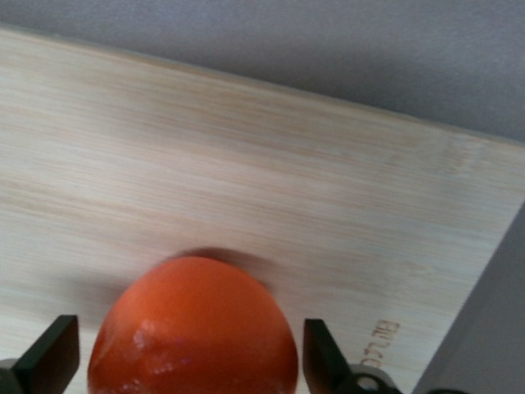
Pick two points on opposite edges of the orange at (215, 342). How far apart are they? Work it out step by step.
Actual size: about 6.9 cm
Endpoints: (95, 342), (293, 342)
Size in pixels = 293 - 95 = 198 px
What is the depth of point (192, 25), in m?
0.137
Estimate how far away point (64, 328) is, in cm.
13.6
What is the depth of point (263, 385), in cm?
12.2
